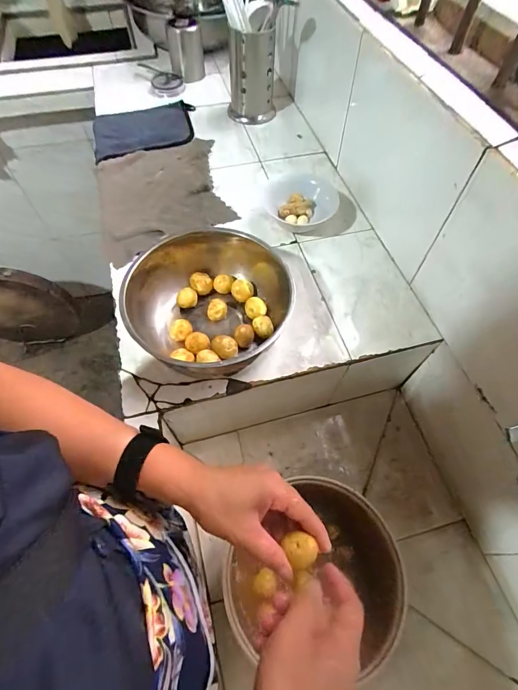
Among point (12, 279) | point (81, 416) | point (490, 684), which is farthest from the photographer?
point (12, 279)

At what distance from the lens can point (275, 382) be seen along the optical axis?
51.1cm

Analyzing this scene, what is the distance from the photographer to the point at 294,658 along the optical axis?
0.26 m

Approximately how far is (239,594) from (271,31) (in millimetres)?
1000

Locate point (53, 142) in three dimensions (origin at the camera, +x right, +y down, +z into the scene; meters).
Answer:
(-0.578, -0.569, 0.991)

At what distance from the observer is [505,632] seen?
1.647ft

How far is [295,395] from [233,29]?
771 mm

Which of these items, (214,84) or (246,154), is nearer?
(246,154)

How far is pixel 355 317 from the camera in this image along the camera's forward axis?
0.56 meters

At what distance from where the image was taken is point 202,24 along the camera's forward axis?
84.5 centimetres

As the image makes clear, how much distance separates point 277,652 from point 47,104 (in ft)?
3.71

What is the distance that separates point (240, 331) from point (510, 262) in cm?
35.9

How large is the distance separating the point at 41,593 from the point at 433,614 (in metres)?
0.58

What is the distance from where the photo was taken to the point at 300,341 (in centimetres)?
53.1

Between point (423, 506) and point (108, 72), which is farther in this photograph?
point (108, 72)

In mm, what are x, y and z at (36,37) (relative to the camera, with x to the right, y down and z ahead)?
(-669, -927, 1062)

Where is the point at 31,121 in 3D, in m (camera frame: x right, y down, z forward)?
(-0.605, -0.595, 0.936)

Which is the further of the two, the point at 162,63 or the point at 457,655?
the point at 162,63

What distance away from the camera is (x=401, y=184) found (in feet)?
2.34

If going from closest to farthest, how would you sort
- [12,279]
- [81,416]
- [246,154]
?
[81,416] < [246,154] < [12,279]

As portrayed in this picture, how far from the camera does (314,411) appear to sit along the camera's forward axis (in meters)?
0.68

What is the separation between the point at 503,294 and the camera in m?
0.47

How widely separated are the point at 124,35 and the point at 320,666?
1.50m
